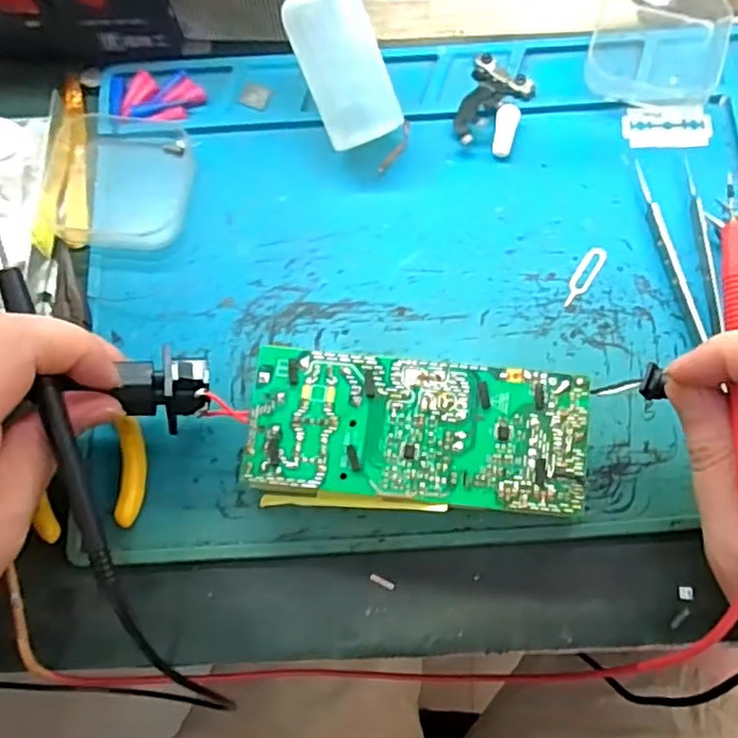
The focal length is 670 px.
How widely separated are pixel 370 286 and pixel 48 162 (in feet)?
0.53

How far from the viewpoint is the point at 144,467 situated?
0.29 metres

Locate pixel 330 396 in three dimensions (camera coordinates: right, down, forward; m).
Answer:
(-0.015, 0.012, 0.270)

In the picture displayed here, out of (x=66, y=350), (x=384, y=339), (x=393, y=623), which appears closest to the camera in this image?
(x=66, y=350)

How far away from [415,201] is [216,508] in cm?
16.9

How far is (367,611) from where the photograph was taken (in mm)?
264

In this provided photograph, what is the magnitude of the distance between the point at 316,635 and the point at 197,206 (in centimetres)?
20.4

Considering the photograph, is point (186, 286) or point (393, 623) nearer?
point (393, 623)

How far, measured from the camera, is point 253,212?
13.06 inches

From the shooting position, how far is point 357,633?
0.26 m

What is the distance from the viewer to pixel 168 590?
27.4 cm

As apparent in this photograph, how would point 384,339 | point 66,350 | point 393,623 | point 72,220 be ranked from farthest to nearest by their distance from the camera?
point 72,220
point 384,339
point 393,623
point 66,350

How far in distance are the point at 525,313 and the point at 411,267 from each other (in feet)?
0.19

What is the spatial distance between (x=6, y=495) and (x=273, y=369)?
4.04 inches

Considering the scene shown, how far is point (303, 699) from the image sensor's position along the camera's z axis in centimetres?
42.5

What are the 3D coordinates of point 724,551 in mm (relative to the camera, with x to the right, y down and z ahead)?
(118, 61, 211)

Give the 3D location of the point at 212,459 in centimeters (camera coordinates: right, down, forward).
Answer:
(-6.6, 4.0, 29.1)

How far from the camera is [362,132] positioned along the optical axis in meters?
0.32

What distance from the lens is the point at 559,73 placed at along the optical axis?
343mm

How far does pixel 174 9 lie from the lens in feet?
1.12

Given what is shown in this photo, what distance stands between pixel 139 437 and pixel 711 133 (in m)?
0.30

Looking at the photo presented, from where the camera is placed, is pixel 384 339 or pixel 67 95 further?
pixel 67 95
